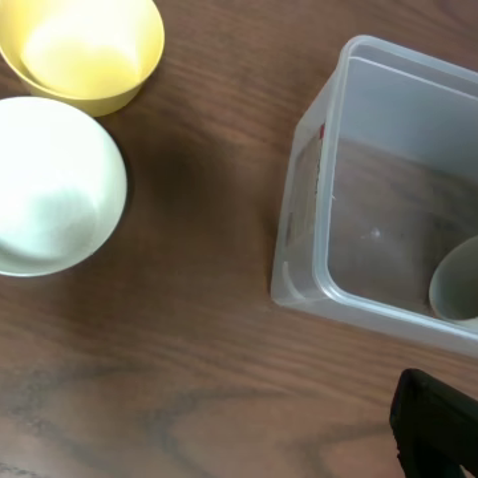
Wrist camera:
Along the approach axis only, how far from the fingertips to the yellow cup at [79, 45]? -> For the fingertips to be even with the yellow cup at [79, 45], the arm must advance 31.4 centimeters.
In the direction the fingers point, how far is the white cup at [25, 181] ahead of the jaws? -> To be level with the white cup at [25, 181], the gripper must still advance 22.5 centimeters.
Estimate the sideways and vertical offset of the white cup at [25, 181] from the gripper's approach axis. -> The in-plane displacement from the gripper axis to the white cup at [25, 181] amounts to 11.1 centimeters to the left and 2.6 centimeters down.
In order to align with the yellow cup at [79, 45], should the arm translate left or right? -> To bring the tool in line with the yellow cup at [79, 45], nudge it left.
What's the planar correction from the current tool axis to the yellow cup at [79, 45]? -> The alignment correction needed for the yellow cup at [79, 45] in the gripper's frame is 8.3 centimeters to the left and 6.0 centimeters up.
